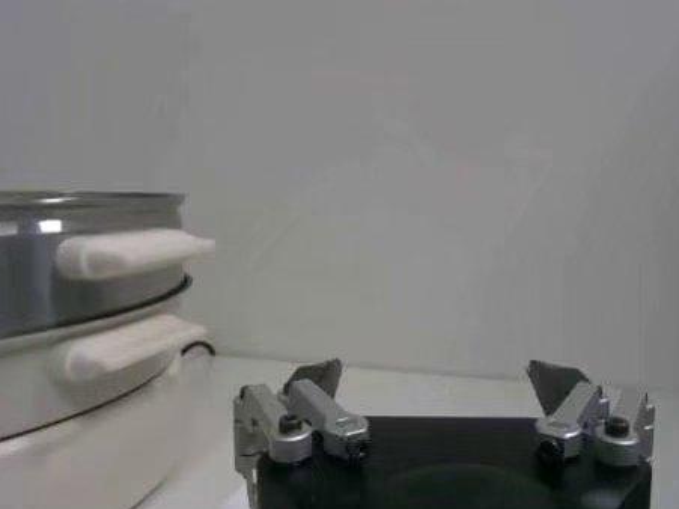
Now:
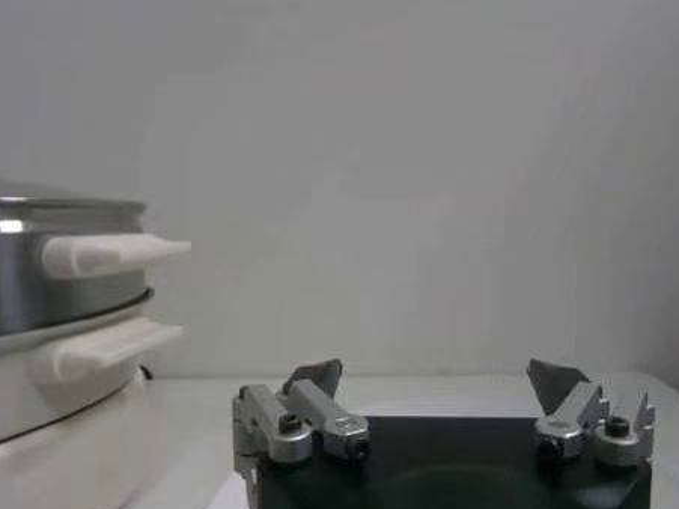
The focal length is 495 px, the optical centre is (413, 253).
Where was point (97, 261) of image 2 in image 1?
[105, 264]
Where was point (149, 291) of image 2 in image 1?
[187, 281]
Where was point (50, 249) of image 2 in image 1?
[62, 251]
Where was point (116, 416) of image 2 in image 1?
[141, 409]
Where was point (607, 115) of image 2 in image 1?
out of view
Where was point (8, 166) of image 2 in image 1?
[95, 145]
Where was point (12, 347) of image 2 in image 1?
[28, 346]
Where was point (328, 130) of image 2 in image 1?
[389, 113]
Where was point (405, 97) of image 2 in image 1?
[472, 77]
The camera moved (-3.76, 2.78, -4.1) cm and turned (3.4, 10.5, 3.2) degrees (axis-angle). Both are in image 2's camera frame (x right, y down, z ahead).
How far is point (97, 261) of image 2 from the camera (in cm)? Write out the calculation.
In image 1: (105, 264)
Lens distortion: small
Corrected for the turn = (105, 264) rotated by (-3.4, -10.5, -3.2) degrees = (-38, 320)
Shift in x = -38 - 97 = -135 px
Pixels from centre = -38 - 413 = -451 px
Depth = (focal length * move right - pixels from centre * move ahead) / shift = (495 * (-3.76) - (-451) * (-4.1)) / (-135) = (-1861.2 - 1849.1) / (-135) = -3710.3 / (-135) = 27.5 cm
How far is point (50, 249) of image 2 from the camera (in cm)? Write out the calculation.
In image 1: (62, 251)
Lens distortion: small
Corrected for the turn = (62, 251) rotated by (-3.4, -10.5, -3.2) degrees = (-97, 309)
Shift in x = -97 - 50 = -147 px
Pixels from centre = -97 - 413 = -510 px
Depth = (focal length * move right - pixels from centre * move ahead) / shift = (495 * (-3.76) - (-510) * (-4.1)) / (-147) = (-1861.2 - 2091) / (-147) = -3952.2 / (-147) = 26.9 cm
